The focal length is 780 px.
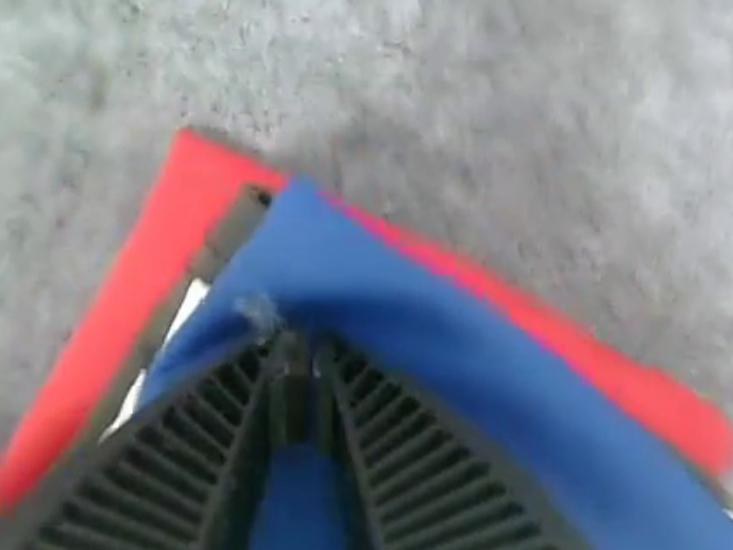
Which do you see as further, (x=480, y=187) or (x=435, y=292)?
(x=480, y=187)

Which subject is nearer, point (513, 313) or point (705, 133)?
point (513, 313)

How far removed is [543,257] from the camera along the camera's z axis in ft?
0.619

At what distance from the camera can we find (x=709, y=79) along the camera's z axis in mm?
199

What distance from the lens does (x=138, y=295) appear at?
0.481ft

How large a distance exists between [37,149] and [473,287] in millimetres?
93

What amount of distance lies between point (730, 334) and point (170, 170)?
153 millimetres

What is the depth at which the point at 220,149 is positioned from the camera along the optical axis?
0.496 feet

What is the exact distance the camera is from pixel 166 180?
0.148 m

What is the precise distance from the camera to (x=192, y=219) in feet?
0.486

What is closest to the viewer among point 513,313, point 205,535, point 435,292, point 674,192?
point 205,535

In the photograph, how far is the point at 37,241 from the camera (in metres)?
0.148

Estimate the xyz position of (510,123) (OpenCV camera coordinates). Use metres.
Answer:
(0.033, -0.035, 0.181)

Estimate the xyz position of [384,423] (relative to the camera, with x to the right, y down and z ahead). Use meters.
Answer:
(0.003, 0.020, 0.111)

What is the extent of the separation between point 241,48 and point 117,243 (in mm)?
46

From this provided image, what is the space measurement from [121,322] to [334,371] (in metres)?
0.047

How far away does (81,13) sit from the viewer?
5.68 inches

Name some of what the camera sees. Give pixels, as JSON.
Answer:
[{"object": "blue shirt", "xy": [482, 411]}]
